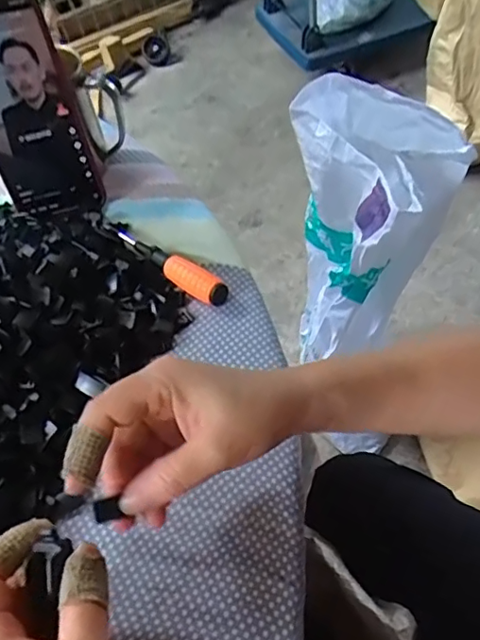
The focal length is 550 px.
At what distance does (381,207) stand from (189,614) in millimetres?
655

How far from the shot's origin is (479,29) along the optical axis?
1.664m

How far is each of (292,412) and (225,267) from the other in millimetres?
209

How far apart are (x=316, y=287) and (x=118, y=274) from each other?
737 mm

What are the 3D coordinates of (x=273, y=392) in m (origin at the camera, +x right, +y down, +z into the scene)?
(0.018, 0.038, 0.281)

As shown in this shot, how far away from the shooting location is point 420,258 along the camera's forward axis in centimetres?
106.8

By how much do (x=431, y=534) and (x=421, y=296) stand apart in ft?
3.395

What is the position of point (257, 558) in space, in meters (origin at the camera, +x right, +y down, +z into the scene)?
(0.010, 0.140, 0.303)

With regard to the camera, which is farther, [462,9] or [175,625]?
[462,9]

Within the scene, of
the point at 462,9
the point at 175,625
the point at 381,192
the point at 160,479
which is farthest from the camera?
the point at 462,9

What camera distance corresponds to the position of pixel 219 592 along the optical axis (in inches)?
11.49

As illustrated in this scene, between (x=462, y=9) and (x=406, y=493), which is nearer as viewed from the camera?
(x=406, y=493)

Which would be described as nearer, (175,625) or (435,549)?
(175,625)

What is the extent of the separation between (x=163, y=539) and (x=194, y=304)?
0.191m

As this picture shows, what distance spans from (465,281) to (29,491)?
1.439 m

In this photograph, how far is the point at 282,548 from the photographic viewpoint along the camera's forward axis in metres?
0.305

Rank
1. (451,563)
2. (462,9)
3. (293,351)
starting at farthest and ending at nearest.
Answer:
1. (462,9)
2. (293,351)
3. (451,563)

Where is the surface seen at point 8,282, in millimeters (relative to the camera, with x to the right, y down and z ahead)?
(-156, -21, 406)

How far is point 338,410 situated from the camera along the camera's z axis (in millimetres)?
301

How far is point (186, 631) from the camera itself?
279mm

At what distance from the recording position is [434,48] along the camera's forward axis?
1725 millimetres

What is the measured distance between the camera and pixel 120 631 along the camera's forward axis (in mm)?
285

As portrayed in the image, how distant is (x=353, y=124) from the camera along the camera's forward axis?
36.45 inches
